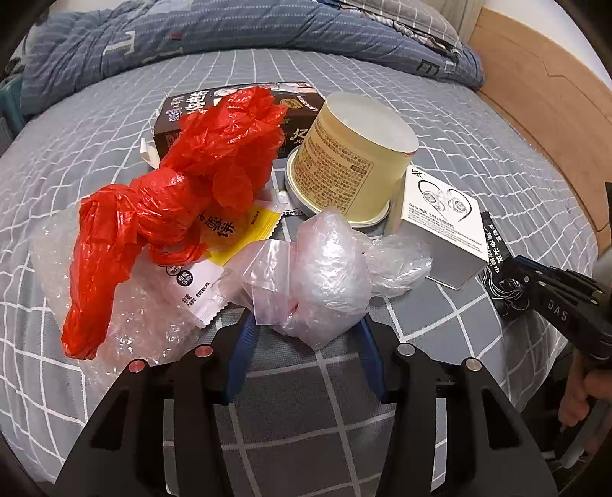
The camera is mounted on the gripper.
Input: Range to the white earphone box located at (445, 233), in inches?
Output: 4.9 in.
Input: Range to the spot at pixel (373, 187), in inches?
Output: 5.3 in.
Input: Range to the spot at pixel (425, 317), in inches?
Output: 5.1 in.
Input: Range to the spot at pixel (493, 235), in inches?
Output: 7.3 in.
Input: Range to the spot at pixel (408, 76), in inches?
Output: 23.6 in.
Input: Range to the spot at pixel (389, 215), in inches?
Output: 6.3 in.
